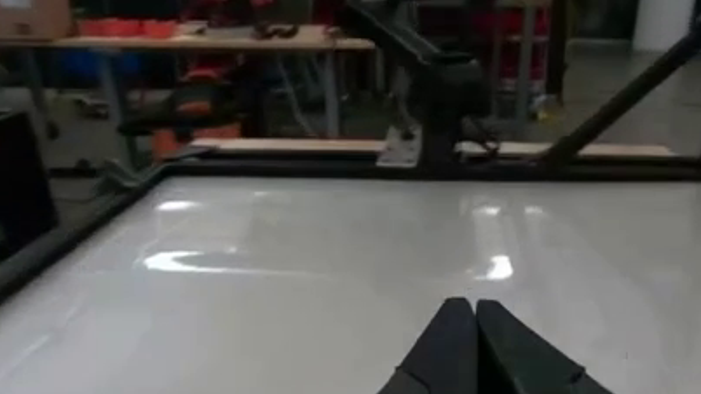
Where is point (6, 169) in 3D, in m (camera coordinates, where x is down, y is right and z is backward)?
(-0.104, -1.410, -2.577)

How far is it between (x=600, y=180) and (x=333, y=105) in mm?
2588

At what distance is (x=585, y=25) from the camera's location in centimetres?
468.6

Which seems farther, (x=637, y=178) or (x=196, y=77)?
(x=196, y=77)

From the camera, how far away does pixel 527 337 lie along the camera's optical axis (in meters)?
0.08

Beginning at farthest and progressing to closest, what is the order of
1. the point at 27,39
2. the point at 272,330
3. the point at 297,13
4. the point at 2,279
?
the point at 297,13 > the point at 27,39 > the point at 2,279 > the point at 272,330

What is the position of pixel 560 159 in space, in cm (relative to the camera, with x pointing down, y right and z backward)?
(-5.1, 28.6, -74.1)

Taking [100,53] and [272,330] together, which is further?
[100,53]

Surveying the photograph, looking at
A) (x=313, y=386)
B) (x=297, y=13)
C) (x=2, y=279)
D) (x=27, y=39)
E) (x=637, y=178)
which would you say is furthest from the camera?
(x=297, y=13)

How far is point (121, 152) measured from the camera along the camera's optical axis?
354.4 centimetres

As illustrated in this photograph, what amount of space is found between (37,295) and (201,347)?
0.18 metres

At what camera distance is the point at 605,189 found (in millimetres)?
687

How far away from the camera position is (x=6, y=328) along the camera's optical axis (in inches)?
19.10

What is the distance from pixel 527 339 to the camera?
8.3cm

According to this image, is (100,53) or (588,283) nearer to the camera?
(588,283)

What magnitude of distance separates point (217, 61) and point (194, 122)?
57.7cm

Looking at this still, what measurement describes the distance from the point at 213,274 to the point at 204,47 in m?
2.50

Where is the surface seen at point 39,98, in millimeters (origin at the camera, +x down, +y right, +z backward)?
(-580, -1839, -3724)

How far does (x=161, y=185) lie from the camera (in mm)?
778

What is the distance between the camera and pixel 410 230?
0.61 meters

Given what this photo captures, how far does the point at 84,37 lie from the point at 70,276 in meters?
2.81

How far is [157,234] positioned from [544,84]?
11.222ft

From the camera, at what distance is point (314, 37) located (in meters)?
2.94
